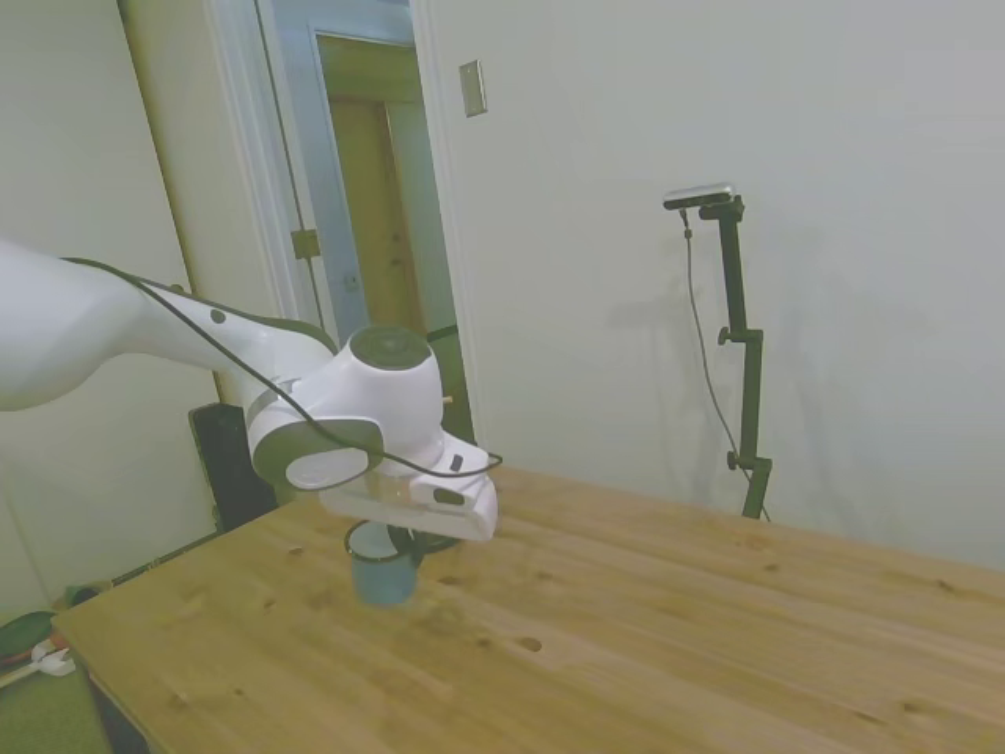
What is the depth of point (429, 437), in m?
0.58
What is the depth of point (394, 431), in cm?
54.9
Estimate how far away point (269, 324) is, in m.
0.59
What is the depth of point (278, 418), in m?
0.51
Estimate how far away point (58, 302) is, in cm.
39.3
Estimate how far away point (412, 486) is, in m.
0.60
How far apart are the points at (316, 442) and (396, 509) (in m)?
0.19
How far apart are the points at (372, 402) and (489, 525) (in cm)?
20.1
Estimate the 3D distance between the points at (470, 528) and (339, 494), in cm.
14.7
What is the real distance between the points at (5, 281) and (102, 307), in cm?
6.0
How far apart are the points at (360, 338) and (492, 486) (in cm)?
22.3
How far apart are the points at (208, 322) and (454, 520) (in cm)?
30.9
